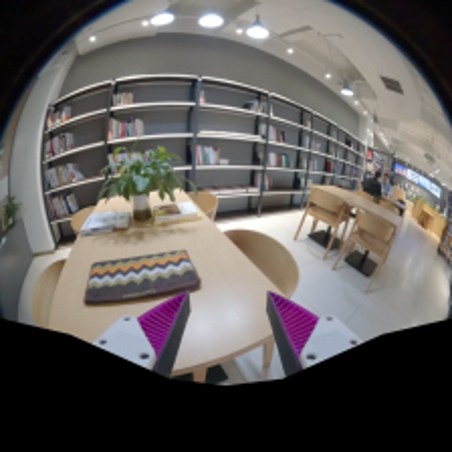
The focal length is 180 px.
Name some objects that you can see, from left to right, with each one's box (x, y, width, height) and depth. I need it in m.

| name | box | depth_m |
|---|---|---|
| bookshelf | [42, 75, 323, 169] | 2.564 |
| wooden chair | [71, 206, 24, 28] | 0.885 |
| book | [81, 212, 48, 24] | 0.653 |
| zigzag patterned laptop sleeve | [85, 250, 115, 55] | 0.436 |
| green potted plant | [97, 141, 101, 79] | 0.670 |
| book | [151, 202, 49, 22] | 0.835 |
| wooden chair | [188, 192, 30, 30] | 1.302 |
| wooden chair | [224, 230, 75, 69] | 0.733 |
| wooden chair | [295, 188, 54, 72] | 1.745 |

